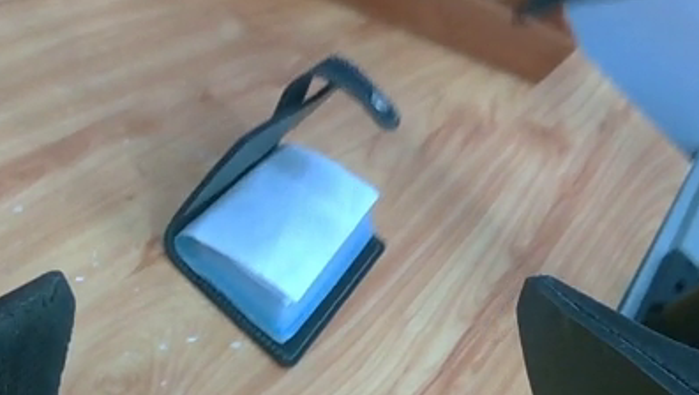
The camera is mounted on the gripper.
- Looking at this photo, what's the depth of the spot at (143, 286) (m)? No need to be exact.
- Around 0.33m.
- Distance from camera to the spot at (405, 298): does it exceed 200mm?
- Yes.
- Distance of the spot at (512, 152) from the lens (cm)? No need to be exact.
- Around 56cm.
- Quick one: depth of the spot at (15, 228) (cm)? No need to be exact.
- Around 31cm.
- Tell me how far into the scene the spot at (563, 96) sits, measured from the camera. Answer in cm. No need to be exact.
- Around 65cm.
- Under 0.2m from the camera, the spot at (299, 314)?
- No.
